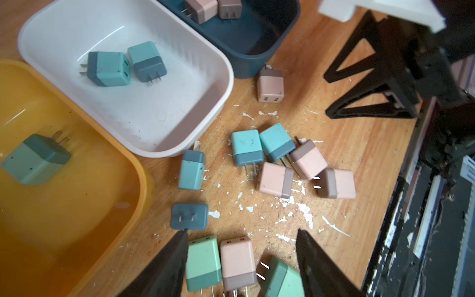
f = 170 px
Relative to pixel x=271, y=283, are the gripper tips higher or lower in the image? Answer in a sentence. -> In the image, the gripper tips appear higher than pixel x=271, y=283.
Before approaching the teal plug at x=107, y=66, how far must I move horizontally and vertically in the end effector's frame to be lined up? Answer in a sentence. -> You'd move 19.0 cm left and 7.3 cm up.
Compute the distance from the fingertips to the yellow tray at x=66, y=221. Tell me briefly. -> 25.0 cm.
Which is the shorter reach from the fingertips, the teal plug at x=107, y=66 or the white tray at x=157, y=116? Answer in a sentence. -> The white tray is the closer one.
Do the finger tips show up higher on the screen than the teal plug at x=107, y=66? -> No.
